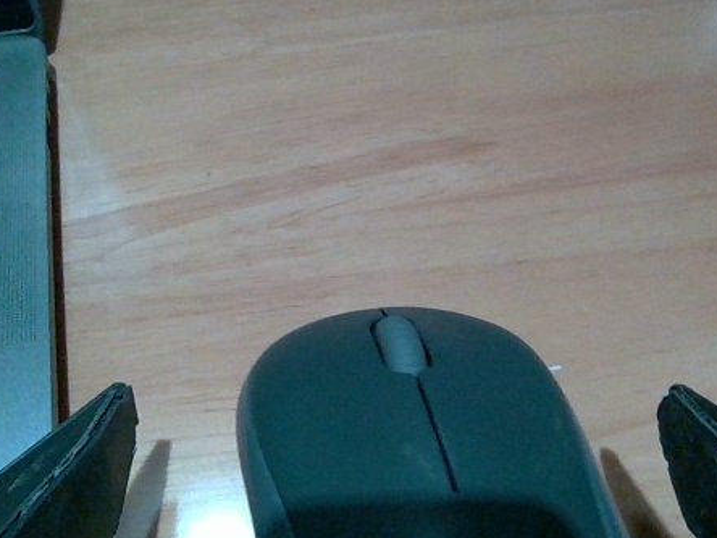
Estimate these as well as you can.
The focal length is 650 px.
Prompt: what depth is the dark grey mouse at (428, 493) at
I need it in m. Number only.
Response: 0.088

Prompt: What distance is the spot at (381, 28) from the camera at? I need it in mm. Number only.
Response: 252

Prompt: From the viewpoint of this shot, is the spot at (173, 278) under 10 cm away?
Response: No.

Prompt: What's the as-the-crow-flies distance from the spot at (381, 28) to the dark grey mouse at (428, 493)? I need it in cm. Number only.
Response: 20.6

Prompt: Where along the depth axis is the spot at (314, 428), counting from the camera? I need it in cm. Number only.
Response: 9.7

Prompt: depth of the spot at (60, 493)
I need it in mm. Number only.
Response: 77

